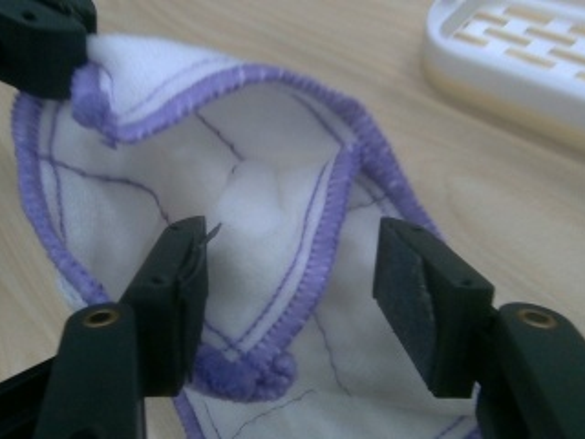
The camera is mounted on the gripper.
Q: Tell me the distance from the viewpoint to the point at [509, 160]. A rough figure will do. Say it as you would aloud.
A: One hundred eighty-five millimetres.
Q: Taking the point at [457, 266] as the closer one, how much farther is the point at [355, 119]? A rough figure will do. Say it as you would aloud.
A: Thirty-four millimetres.
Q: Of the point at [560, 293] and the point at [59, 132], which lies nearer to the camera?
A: The point at [59, 132].
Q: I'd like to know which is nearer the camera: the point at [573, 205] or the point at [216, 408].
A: The point at [216, 408].
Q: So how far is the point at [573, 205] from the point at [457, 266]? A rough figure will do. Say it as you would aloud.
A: One hundred twenty-four millimetres.
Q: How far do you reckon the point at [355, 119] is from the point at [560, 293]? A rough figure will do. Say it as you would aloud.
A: One hundred six millimetres.
